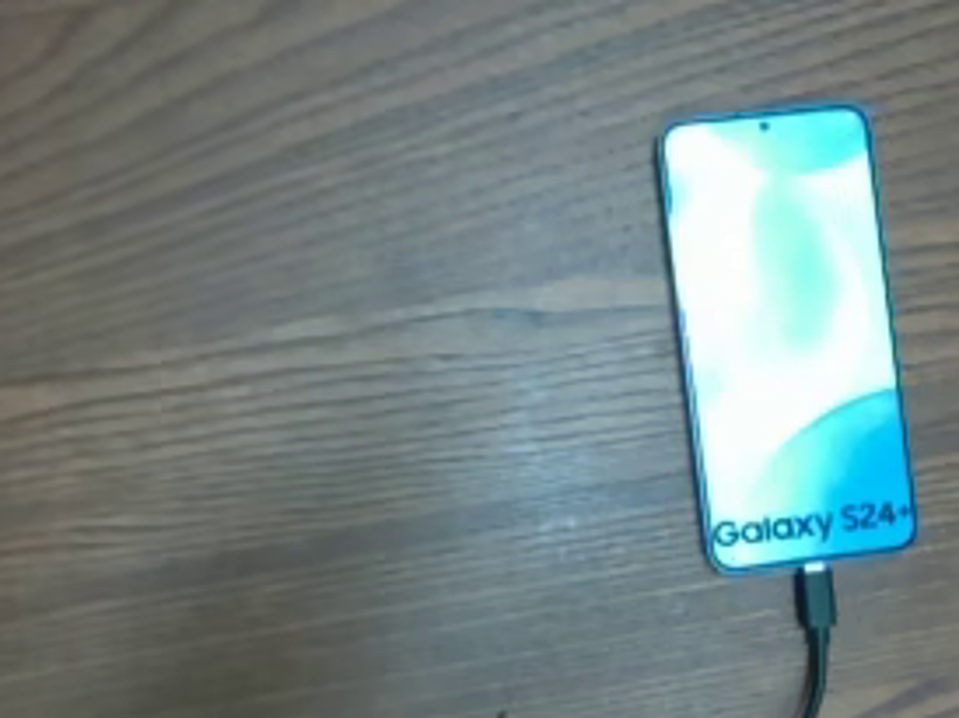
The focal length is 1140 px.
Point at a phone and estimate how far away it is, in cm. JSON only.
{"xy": [764, 169], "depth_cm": 39.6}
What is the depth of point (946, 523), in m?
0.409
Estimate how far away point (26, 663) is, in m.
0.387
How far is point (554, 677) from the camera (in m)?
0.399
